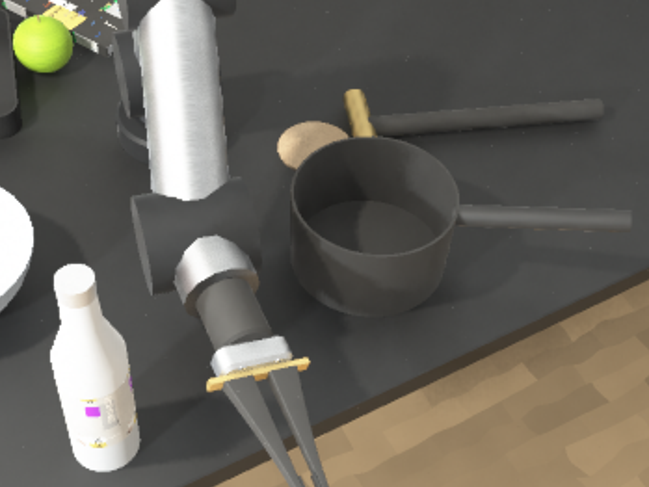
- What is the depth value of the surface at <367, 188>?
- Roughly 46.3 inches.
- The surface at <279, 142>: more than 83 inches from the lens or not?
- nope
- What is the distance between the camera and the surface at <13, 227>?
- 42.5 inches or so.
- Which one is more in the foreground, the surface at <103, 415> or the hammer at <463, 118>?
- That would be the surface at <103, 415>.
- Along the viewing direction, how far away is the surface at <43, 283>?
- Its depth is about 42.9 inches.
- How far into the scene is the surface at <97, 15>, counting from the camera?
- Close to 53.9 inches.
